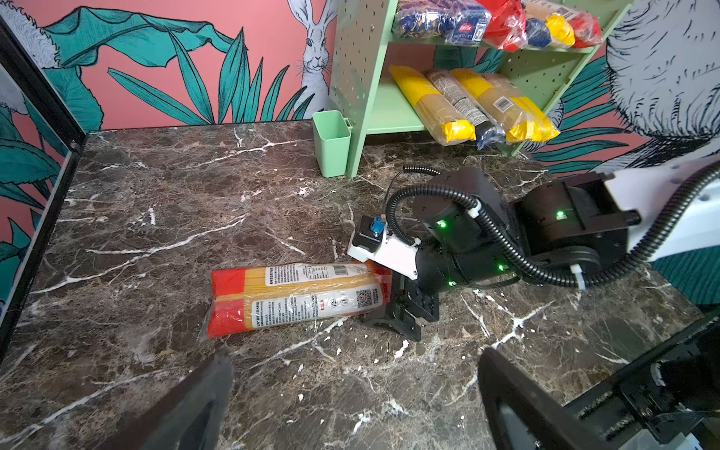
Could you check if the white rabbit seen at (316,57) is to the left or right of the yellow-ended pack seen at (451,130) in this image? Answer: left
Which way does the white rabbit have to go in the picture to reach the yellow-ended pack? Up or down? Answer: down
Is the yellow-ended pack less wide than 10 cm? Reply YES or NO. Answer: YES
